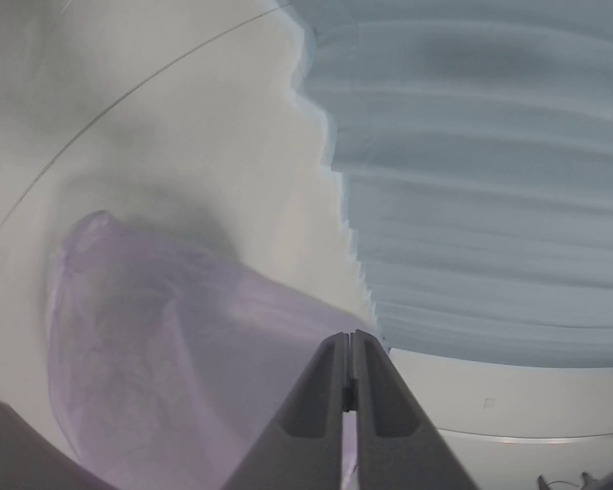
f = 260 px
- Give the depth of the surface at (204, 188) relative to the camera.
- 31.9 centimetres
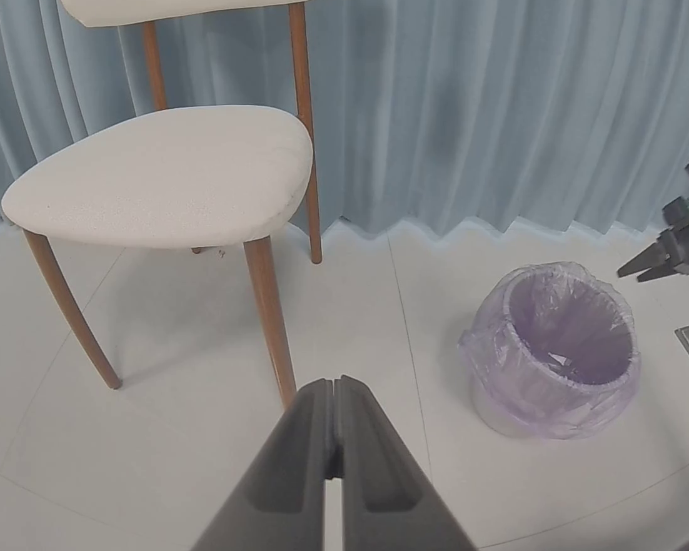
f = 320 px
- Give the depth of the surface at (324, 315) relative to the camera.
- 74.6 centimetres
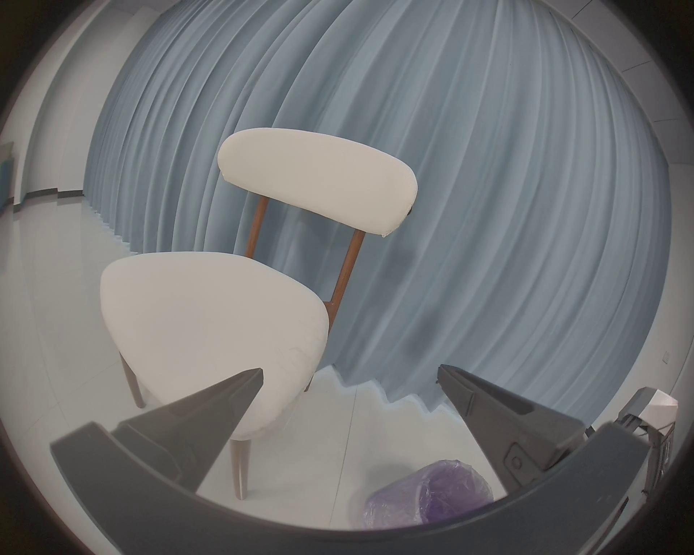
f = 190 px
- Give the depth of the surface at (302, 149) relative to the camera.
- 35.3 centimetres
